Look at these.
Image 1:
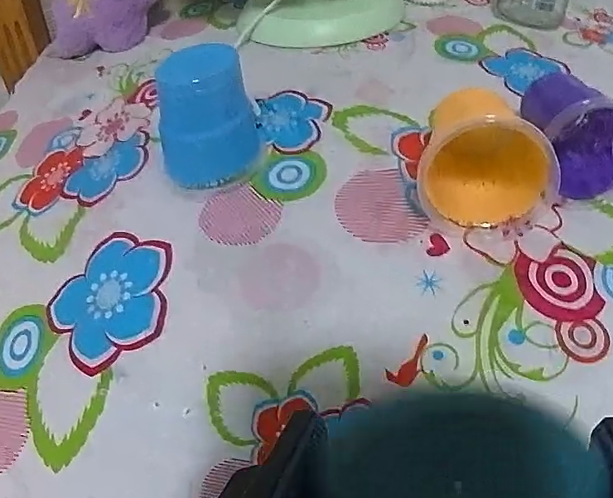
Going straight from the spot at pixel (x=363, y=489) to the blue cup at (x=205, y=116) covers 10 inches.
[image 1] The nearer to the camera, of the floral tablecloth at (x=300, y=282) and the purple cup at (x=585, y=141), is the floral tablecloth.
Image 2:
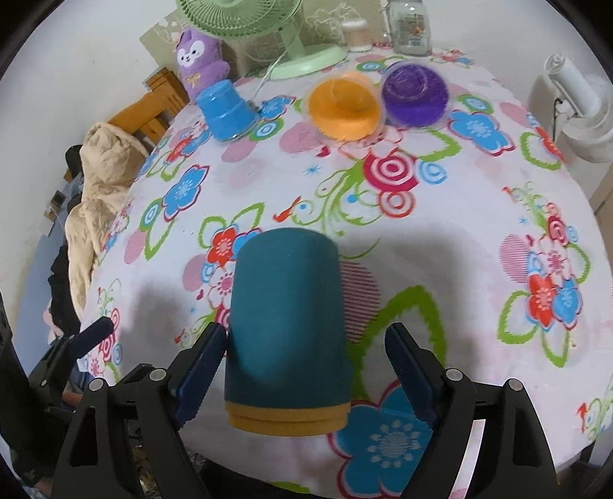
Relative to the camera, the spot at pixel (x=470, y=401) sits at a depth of 2 inches.
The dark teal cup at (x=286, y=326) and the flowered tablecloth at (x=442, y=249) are 5 inches apart.
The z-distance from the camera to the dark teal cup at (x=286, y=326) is 4 inches.
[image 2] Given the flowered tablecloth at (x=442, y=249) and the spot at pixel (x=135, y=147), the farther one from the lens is the spot at pixel (x=135, y=147).
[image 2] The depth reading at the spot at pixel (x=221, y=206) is 9 inches.
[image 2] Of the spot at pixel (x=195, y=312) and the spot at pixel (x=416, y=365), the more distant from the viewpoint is the spot at pixel (x=195, y=312).
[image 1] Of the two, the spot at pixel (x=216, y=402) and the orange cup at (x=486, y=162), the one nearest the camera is the spot at pixel (x=216, y=402).
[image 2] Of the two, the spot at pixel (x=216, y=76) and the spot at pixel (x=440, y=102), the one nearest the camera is the spot at pixel (x=440, y=102).
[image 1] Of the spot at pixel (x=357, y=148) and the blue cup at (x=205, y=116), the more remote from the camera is the spot at pixel (x=357, y=148).
